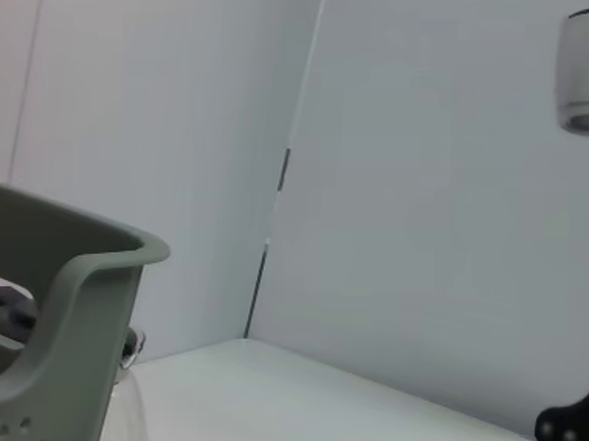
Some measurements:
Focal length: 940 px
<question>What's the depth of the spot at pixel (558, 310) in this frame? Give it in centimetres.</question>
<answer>Roughly 91.3 centimetres.</answer>
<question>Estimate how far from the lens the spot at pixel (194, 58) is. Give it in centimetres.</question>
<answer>Roughly 80.4 centimetres from the viewpoint.</answer>
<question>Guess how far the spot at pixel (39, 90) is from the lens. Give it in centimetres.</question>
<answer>It's about 64.4 centimetres away.</answer>
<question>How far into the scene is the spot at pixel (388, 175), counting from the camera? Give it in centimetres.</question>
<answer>It's 97.3 centimetres away.</answer>
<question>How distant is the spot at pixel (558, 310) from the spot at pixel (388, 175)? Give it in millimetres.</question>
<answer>~218 millimetres</answer>
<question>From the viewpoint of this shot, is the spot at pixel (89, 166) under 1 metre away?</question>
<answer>yes</answer>
